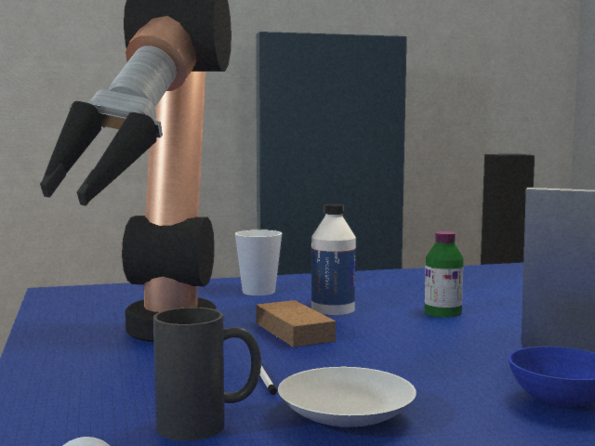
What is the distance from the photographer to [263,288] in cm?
127.2

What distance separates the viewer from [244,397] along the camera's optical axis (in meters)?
0.74

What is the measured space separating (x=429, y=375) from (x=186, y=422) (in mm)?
311

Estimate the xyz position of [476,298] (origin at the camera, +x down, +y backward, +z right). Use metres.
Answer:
(0.125, -1.255, 0.294)

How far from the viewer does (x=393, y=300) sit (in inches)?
48.86

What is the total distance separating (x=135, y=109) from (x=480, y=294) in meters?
0.74

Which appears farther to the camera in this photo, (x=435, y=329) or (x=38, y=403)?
(x=435, y=329)

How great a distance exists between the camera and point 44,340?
1015 mm

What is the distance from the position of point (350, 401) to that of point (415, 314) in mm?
389

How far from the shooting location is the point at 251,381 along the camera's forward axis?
2.419 ft

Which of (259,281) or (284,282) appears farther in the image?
(284,282)

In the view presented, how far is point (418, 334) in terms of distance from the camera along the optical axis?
1.05 m

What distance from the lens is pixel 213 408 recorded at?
709 millimetres

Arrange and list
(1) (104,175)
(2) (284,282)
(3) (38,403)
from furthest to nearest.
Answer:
(2) (284,282), (3) (38,403), (1) (104,175)

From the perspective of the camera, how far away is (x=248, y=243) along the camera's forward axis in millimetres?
1254

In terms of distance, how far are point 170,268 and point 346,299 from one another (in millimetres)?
287

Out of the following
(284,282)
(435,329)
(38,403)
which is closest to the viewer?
(38,403)

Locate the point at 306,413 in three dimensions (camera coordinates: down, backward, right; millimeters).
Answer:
(177, -712, 8)

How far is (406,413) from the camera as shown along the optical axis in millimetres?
769

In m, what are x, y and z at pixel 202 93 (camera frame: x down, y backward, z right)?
(-0.181, -1.067, -0.133)

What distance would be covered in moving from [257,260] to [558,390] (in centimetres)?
60.5

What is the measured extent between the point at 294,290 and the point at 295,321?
1.020 ft
